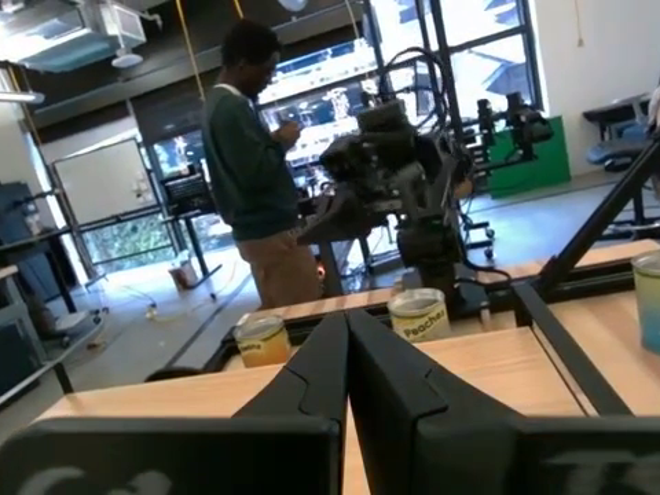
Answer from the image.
> Which would the camera see as farther away: point <25, 202> or point <387, 393>?
Point <25, 202> sits farther back.
> how far away is point <524, 270> from the camera in this shot
Give it in millimeters.
I'd estimate 774 millimetres.
> More than 1000 millimetres between the camera and point <257, 322>?
no
> Work out how far point <275, 327> is from the camera's viewpoint. Give it in millimeters.
It's about 566 millimetres away.
> Which one is deeper in the image, point <572, 29> or point <642, 223>?
Point <572, 29> is further.
> Could you work out the distance between point <25, 202> and point <275, 327> in millimeters?
4406 millimetres
